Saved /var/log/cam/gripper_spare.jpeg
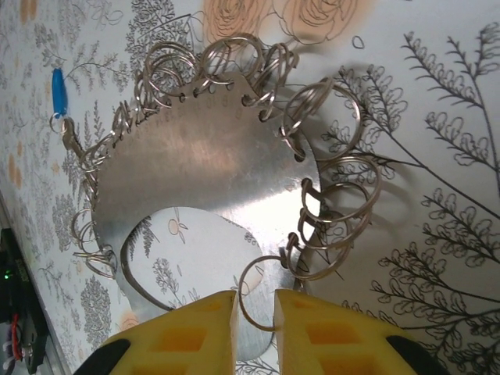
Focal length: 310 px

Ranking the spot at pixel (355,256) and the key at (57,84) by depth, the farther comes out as the key at (57,84).
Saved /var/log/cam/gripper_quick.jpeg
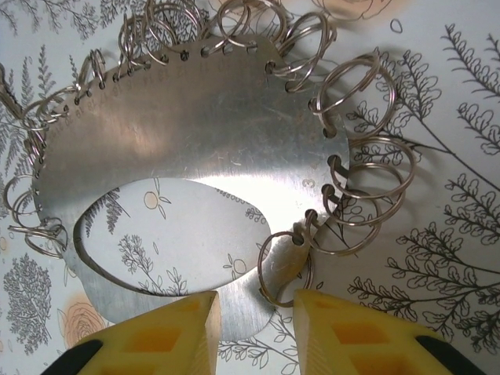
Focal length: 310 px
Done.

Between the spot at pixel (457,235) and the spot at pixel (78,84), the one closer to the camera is the spot at pixel (457,235).
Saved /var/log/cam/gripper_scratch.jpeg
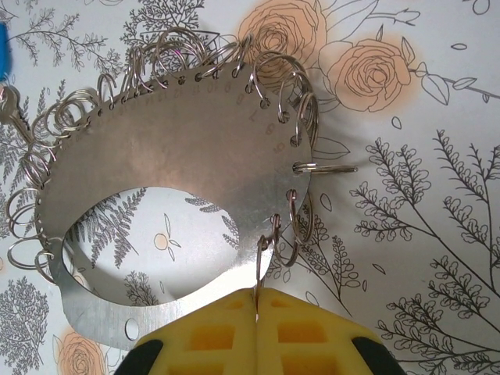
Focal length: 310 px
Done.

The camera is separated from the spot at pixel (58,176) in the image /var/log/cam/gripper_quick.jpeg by 16.1 centimetres.
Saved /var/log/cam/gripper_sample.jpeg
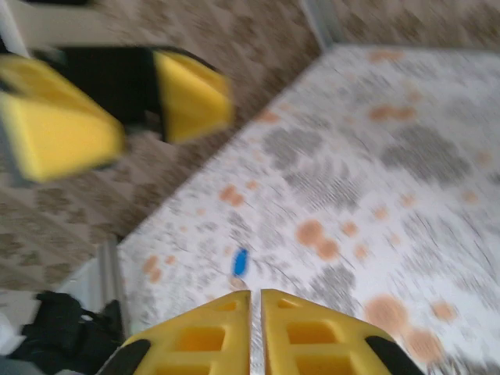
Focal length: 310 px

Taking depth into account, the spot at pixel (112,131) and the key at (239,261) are 37.2 centimetres apart.
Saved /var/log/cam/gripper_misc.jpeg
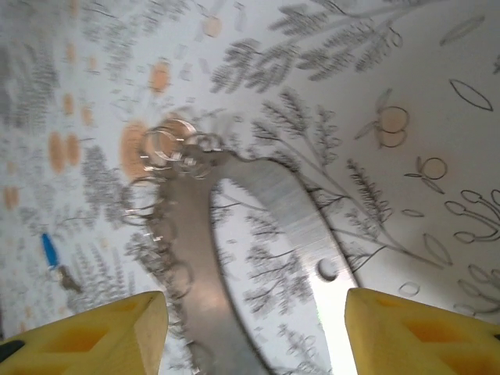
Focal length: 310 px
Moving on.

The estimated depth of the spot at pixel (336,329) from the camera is 12.2 centimetres.
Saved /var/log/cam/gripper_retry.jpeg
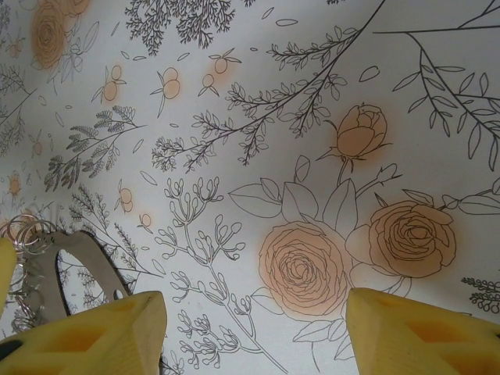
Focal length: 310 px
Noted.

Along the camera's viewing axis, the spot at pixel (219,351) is 14.6 centimetres out.
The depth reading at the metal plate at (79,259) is 19.9 centimetres.
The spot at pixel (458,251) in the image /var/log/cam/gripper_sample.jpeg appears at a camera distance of 31.0 centimetres.
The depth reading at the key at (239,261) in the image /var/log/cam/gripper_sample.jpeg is 46.2 centimetres.
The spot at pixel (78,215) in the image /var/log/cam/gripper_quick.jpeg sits 15.8 centimetres from the camera.
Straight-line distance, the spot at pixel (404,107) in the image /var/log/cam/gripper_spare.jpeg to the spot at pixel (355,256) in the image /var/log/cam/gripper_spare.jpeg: 4.4 centimetres.
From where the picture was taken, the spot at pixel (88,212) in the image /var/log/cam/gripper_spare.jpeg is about 22.9 centimetres away.
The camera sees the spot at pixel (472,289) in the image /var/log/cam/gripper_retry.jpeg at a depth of 9.3 centimetres.
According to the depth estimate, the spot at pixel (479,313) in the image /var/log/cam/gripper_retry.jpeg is 9.3 centimetres from the camera.
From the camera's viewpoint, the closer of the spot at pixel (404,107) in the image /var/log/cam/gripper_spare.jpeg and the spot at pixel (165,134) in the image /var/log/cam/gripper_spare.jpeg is the spot at pixel (404,107) in the image /var/log/cam/gripper_spare.jpeg.
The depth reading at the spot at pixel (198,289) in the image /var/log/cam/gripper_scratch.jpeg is 13.6 centimetres.
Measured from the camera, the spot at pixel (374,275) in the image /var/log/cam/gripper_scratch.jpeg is 10.6 centimetres away.
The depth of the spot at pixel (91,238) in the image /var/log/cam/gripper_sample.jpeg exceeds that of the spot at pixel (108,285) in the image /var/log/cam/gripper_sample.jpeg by 10.9 centimetres.
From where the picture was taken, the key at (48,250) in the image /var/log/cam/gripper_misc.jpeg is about 33.4 centimetres away.
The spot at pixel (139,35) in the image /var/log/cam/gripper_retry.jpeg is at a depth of 15.7 centimetres.
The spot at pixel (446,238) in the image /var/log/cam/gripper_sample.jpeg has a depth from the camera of 32.4 centimetres.
